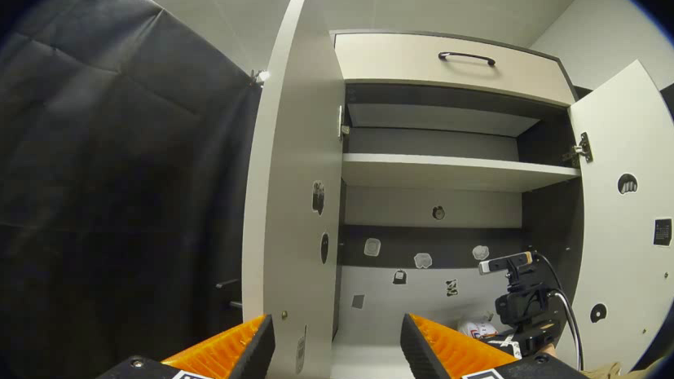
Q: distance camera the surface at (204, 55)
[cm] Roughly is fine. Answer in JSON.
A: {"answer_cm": 71}
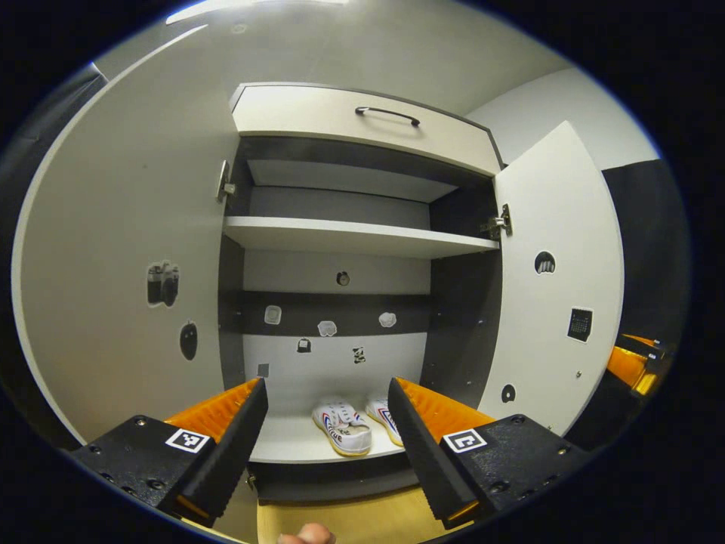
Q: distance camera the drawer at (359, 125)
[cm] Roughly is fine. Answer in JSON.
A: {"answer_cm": 32}
